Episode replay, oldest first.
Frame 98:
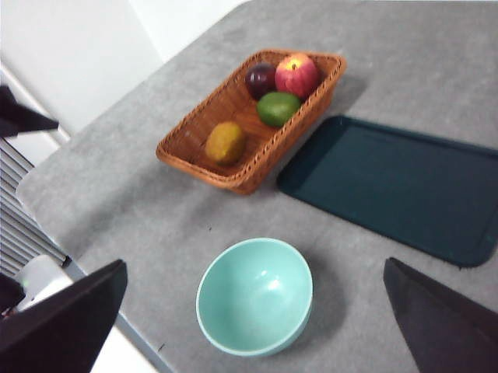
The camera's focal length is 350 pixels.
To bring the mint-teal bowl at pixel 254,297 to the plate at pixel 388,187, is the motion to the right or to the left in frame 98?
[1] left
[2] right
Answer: [2]
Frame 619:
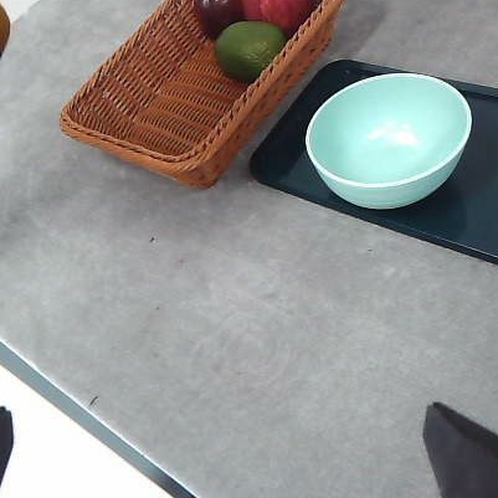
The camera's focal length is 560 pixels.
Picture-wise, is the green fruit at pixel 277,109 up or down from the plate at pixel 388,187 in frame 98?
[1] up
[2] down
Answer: [1]
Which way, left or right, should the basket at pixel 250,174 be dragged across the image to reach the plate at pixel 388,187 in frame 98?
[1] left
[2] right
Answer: [2]
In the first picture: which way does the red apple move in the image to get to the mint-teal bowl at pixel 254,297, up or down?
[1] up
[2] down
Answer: [2]
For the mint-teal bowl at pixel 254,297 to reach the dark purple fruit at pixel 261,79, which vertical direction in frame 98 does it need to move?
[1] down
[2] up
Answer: [2]
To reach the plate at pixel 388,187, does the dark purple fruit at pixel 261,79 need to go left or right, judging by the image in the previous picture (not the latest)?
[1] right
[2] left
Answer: [1]
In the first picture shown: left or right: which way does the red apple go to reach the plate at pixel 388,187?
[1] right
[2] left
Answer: [1]
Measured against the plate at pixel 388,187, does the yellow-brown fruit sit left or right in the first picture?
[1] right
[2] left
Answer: [2]
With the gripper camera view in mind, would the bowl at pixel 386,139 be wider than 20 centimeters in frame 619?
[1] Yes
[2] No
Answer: [2]
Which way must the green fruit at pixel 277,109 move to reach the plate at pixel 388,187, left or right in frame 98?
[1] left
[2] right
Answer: [2]
